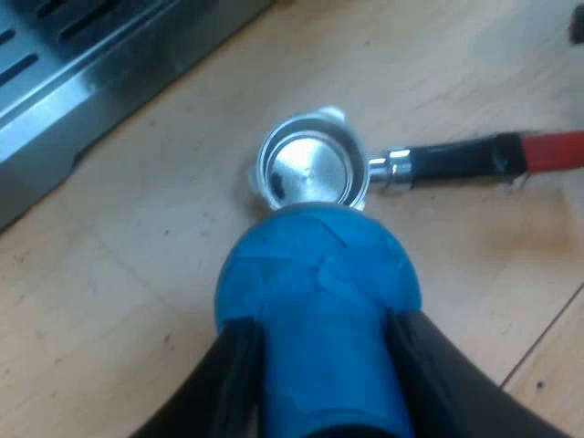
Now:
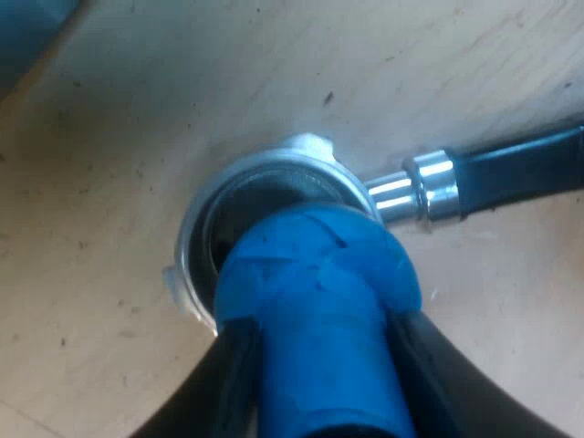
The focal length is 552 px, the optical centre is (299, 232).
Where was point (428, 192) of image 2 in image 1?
[394, 166]
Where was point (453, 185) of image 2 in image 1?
[409, 163]
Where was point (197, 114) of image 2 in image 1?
[265, 119]
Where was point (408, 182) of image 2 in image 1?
[383, 160]
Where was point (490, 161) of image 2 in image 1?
[430, 154]
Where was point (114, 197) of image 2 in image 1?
[212, 154]
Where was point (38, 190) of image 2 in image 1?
[171, 143]
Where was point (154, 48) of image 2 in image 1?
[246, 84]
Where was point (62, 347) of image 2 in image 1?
[166, 234]
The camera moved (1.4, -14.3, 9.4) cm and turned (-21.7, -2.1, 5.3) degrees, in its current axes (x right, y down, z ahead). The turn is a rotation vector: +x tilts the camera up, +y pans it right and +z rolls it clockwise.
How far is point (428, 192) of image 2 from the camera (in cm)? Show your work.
In image 1: (394, 166)
Lens distortion: small
Without the rotation = (394, 166) rotated by (21.7, 2.1, -5.3) degrees = (411, -81)
Parallax in y = -81 - 192 = -273 px
Pixels from centre = -81 - 232 = -313 px
Depth = (focal length * move down - pixels from centre * move ahead) / parallax = (552 * (-14.3) - (-313) * 9.4) / (-273) = (-7893.6 - (-2942.2)) / (-273) = -4951.4 / (-273) = 18.1 cm
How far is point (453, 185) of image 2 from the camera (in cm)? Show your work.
In image 1: (409, 163)
Lens distortion: small
Without the rotation = (409, 163) rotated by (21.7, 2.1, -5.3) degrees = (429, -86)
Parallax in y = -86 - 185 = -271 px
Pixels from centre = -86 - 232 = -318 px
Depth = (focal length * move down - pixels from centre * move ahead) / parallax = (552 * (-14.3) - (-318) * 9.4) / (-271) = (-7893.6 - (-2989.2)) / (-271) = -4904.4 / (-271) = 18.1 cm
